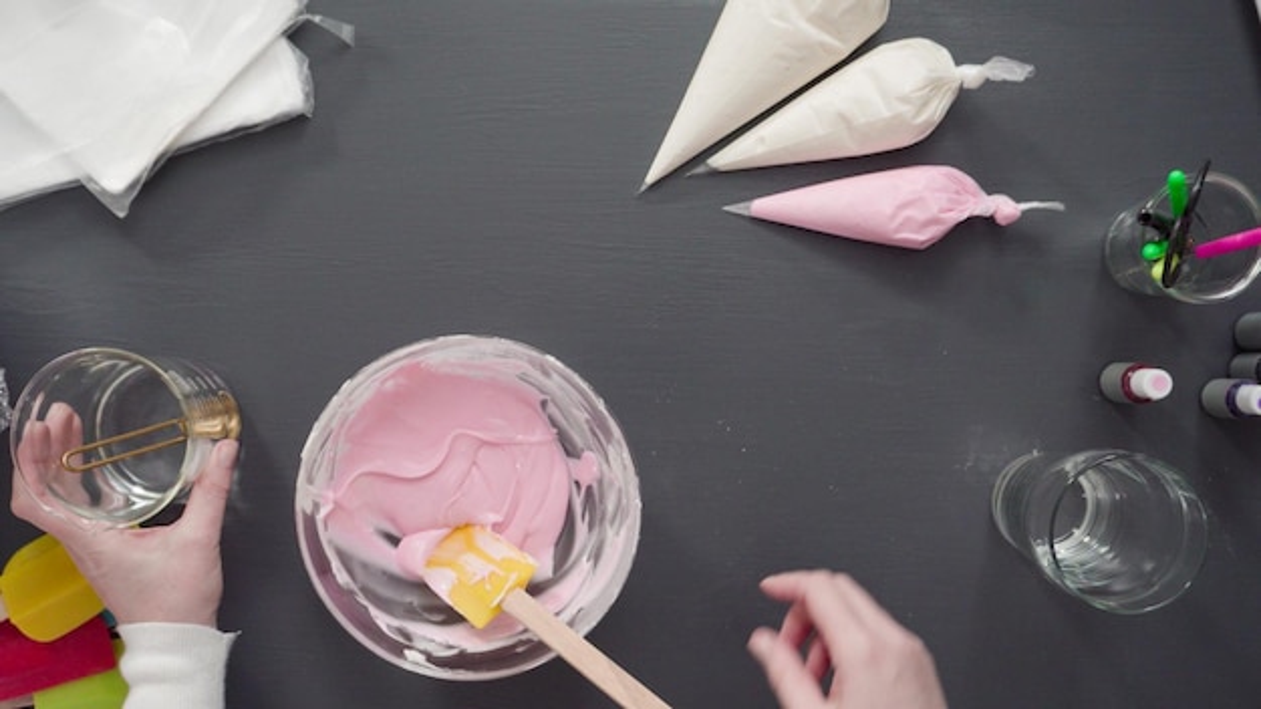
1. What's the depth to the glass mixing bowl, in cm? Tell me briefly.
89.1 cm.
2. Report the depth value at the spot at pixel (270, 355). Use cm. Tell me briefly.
89.4 cm.
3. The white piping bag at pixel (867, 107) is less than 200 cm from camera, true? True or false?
true
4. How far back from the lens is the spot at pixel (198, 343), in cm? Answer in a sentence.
It's roughly 89.2 cm from the lens.
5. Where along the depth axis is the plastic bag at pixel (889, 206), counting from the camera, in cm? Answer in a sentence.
It's roughly 88.9 cm from the lens.
